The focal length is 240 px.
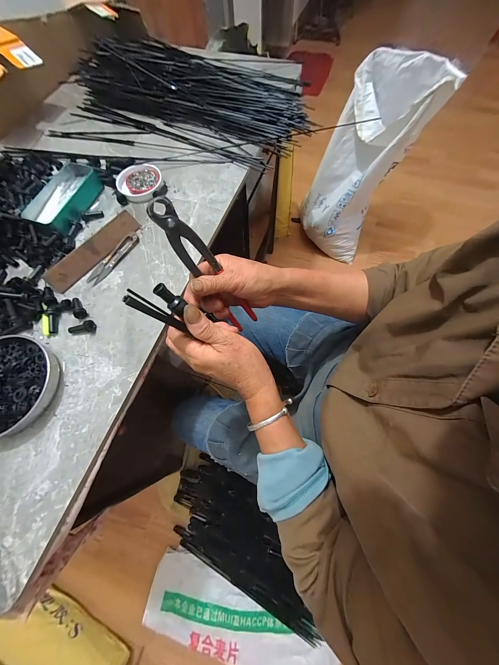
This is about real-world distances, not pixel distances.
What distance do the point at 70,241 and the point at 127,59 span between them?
1.628 ft

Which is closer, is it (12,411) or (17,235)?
(12,411)

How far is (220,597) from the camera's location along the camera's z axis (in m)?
0.83

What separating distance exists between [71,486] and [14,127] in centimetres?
87.3

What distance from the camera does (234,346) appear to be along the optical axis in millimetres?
252

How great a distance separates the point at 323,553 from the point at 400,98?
55.07 inches

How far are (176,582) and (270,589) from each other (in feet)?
1.12

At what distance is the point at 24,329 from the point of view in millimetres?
375

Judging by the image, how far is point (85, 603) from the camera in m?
0.83

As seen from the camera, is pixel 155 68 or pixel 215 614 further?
pixel 215 614

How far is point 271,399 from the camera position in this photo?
259mm

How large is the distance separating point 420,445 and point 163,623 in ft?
3.98

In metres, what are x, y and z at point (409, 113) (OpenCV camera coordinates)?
(0.535, -0.735, 0.787)

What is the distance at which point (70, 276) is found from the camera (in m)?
0.40

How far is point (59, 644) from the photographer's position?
2.409ft

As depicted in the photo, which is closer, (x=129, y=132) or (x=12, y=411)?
(x=12, y=411)

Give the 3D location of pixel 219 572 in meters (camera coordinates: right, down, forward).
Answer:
(-0.107, 0.866, 0.849)

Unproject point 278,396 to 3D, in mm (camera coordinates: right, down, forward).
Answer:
(33, 72, 264)

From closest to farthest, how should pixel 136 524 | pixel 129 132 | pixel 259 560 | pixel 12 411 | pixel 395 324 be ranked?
pixel 395 324 < pixel 12 411 < pixel 129 132 < pixel 259 560 < pixel 136 524

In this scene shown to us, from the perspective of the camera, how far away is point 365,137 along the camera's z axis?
35.93 inches

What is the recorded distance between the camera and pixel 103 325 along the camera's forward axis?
377mm

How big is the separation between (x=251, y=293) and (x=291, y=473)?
20.6cm

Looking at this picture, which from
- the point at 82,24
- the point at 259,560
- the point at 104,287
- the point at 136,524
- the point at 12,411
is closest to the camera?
the point at 12,411
